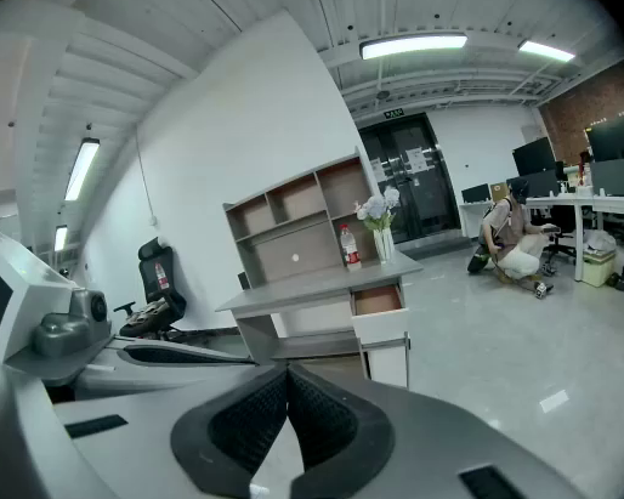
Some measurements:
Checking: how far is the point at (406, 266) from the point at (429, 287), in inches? Roughly 66.9 in.
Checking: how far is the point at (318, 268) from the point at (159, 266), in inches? Roughly 50.7 in.
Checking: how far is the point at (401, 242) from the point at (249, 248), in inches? Roughly 128.9 in.
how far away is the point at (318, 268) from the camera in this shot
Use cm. That's 117.1 cm.
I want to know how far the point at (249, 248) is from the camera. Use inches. About 48.3 in from the camera.
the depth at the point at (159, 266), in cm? I'd estimate 119.8 cm.
